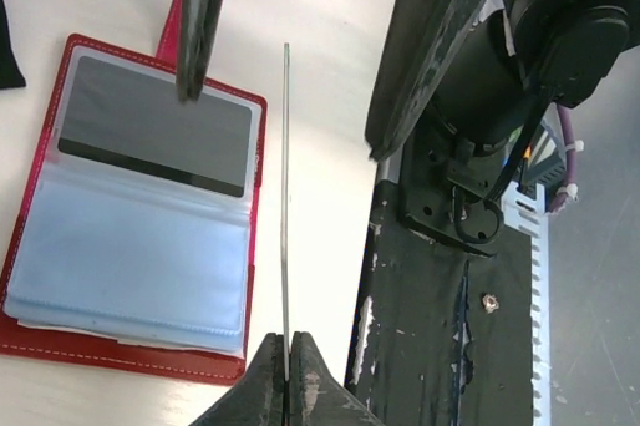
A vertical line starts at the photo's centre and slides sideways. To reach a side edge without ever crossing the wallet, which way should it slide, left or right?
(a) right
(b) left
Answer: (a)
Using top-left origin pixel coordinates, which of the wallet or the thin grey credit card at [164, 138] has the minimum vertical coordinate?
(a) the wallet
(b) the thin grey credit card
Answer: (b)
